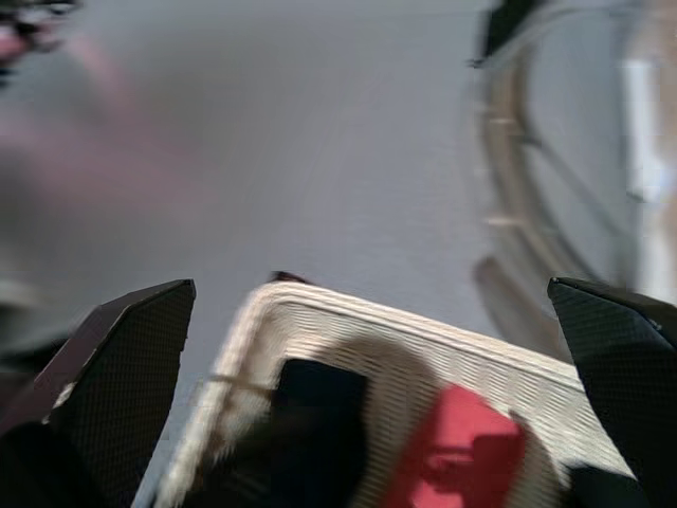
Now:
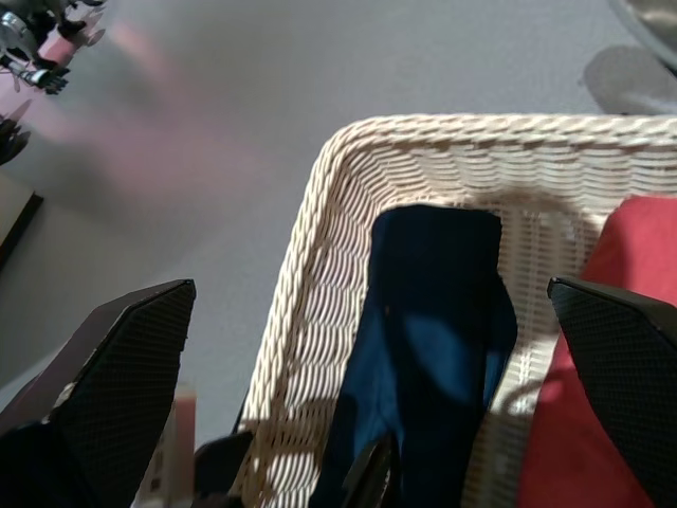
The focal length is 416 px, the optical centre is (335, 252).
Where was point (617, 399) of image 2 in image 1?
on the gripper
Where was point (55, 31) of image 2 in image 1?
[6, 26]
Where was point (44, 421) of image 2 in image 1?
on the gripper
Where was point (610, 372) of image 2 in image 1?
on the gripper
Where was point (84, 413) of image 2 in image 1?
on the gripper
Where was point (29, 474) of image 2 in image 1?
on the gripper
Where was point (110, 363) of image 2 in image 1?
on the gripper
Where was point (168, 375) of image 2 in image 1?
on the gripper
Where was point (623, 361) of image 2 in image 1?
on the gripper
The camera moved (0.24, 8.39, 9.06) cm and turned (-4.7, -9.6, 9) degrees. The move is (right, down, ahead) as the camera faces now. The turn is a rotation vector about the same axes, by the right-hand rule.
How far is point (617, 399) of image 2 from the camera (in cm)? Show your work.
In image 1: it moves with the camera, so can't triangulate
Depth by eye ≈ 8.1 cm
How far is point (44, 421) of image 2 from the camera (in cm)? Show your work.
In image 1: it moves with the camera, so can't triangulate
Depth by eye ≈ 5.5 cm
